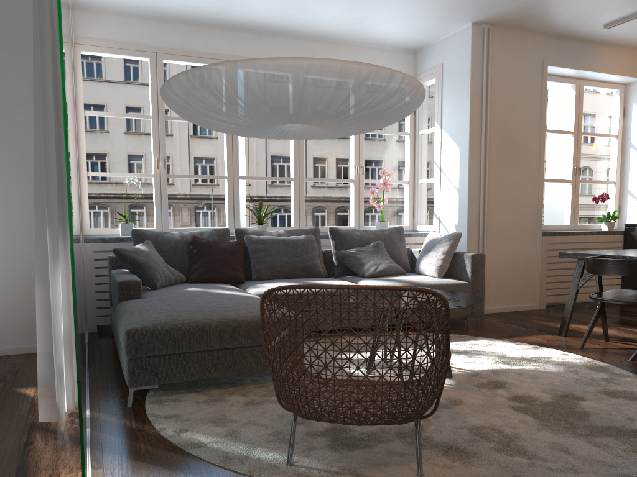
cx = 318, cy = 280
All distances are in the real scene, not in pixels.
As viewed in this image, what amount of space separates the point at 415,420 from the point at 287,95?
1.55 metres

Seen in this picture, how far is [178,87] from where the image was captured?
2687 mm

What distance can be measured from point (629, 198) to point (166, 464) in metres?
6.17

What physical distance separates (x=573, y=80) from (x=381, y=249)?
3017mm

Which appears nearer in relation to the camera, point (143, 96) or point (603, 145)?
point (603, 145)

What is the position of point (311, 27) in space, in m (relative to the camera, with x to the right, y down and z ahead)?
(-0.06, -2.42, 5.28)

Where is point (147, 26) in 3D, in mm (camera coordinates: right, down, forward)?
(-1539, -2287, 4957)

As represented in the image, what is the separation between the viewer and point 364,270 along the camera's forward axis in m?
4.89

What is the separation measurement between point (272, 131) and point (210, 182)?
56.3 m

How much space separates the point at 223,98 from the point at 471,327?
123 inches

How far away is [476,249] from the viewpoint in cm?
543

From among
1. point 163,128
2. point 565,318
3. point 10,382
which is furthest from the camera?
point 163,128

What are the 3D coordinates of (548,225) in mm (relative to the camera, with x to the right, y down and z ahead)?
(2543, -597, 6071)

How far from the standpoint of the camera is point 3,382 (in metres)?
3.22

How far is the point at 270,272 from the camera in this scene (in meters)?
4.67

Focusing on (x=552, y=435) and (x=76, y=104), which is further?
(x=76, y=104)

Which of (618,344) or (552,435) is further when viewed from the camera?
(618,344)

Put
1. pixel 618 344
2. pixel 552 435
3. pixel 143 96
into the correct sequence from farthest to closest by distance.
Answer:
pixel 143 96 > pixel 618 344 > pixel 552 435

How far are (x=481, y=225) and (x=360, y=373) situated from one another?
2.69 meters

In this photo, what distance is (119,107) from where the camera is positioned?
186ft

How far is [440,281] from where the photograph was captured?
15.4ft

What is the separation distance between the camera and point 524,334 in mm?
4512

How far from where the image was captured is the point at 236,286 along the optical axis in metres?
4.63
